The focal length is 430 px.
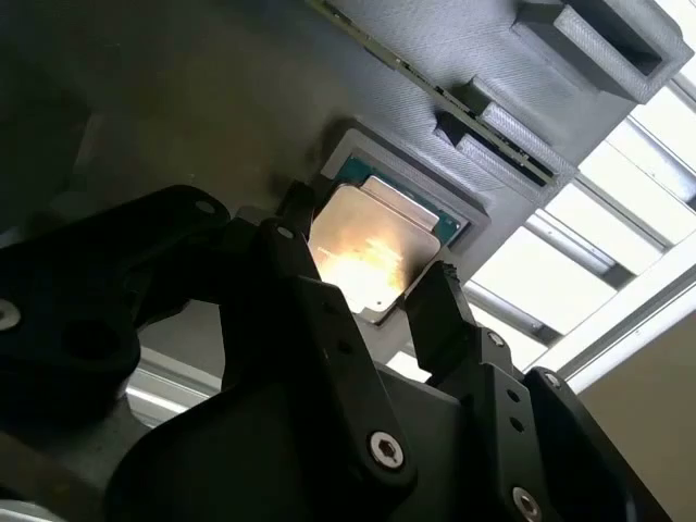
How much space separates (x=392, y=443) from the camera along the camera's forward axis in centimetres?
6.4

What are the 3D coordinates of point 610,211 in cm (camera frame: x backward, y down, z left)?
(-16.4, -1.9, -10.2)

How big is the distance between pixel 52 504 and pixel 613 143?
0.177 meters

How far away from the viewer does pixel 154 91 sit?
132mm

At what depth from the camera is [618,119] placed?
0.137 meters

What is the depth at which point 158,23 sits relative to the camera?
0.122m

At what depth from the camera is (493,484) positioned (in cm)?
6.7

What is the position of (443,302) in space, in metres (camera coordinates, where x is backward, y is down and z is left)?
(-0.138, 0.014, -0.031)

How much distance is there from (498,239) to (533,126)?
42 mm

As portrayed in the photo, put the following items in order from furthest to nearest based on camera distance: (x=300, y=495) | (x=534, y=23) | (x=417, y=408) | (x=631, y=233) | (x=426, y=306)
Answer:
(x=631, y=233) > (x=426, y=306) > (x=534, y=23) > (x=417, y=408) > (x=300, y=495)

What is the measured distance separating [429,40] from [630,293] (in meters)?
0.140

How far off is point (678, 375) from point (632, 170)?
0.548 ft

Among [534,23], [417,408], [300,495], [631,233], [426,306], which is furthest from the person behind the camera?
[631,233]

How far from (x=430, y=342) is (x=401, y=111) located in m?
0.073

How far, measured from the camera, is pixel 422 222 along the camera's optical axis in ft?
0.472

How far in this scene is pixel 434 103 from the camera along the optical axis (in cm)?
13.4

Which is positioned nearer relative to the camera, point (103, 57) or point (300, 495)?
point (300, 495)

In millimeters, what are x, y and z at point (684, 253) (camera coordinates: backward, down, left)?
(-175, -3, -138)

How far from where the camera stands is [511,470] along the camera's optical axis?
0.071 meters

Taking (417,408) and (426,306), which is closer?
(417,408)

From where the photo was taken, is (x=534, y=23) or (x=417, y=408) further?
(x=534, y=23)

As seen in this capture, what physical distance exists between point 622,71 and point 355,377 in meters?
0.104

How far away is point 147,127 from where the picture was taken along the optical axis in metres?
0.137
